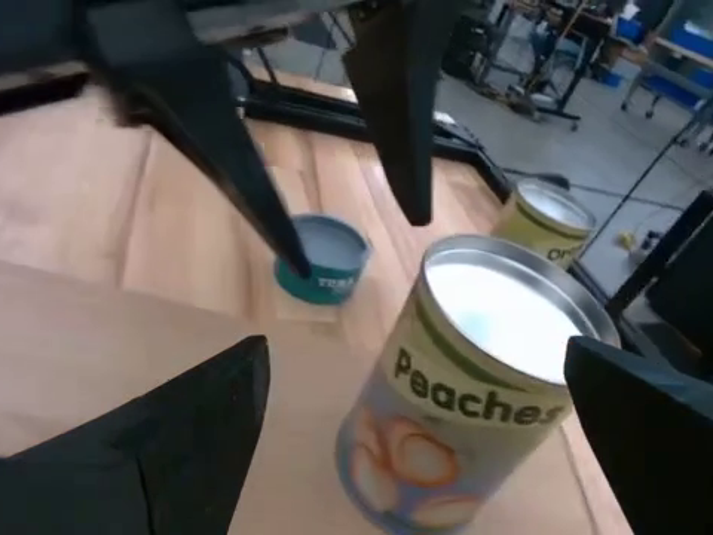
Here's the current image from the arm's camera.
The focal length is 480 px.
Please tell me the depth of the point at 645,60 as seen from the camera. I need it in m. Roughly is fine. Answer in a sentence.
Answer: The depth of the point at 645,60 is 4.66 meters.
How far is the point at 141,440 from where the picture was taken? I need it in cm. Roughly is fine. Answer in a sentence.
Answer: Along the camera's viewing axis, the point at 141,440 is 6 centimeters out.
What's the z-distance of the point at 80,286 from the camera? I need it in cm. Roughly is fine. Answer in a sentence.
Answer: Relative to the camera, the point at 80,286 sits at a depth of 23 centimeters.
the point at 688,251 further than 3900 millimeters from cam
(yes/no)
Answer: No.
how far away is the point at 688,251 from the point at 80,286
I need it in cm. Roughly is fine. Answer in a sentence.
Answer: A straight line from the point at 80,286 to the point at 688,251 would be 241 centimeters long.
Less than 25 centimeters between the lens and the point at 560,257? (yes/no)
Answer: No.
